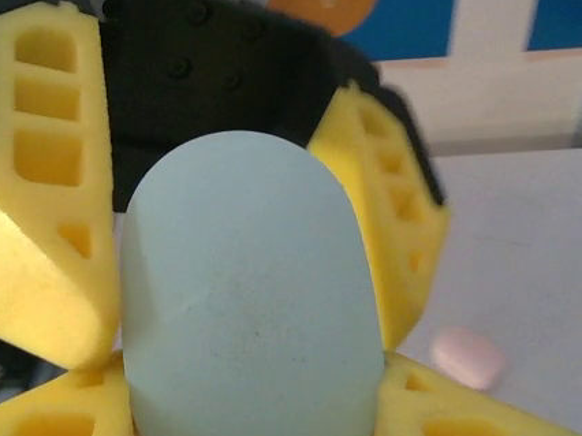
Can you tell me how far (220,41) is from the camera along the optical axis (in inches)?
5.33

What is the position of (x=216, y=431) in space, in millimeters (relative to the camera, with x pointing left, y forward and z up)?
(10, 75, -30)

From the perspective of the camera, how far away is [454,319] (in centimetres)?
53.8

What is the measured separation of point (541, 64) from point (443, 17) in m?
0.174

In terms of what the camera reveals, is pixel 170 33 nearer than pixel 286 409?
No

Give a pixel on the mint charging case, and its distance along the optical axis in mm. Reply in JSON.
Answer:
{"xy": [252, 317], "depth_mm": 78}

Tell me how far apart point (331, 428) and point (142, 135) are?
9.5cm

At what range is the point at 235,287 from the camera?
0.079 m

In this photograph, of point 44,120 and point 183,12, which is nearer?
point 44,120

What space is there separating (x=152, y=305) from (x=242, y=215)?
1.9cm

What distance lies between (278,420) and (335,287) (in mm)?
21

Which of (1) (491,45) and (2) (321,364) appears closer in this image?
(2) (321,364)

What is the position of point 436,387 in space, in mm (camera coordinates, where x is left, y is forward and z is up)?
(-21, 81, -25)

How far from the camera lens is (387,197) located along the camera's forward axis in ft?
0.393

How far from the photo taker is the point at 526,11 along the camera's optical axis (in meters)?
0.739

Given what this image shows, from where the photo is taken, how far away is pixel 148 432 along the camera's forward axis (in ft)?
0.217

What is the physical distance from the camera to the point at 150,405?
0.244 feet

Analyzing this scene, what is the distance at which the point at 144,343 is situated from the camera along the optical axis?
0.251 ft
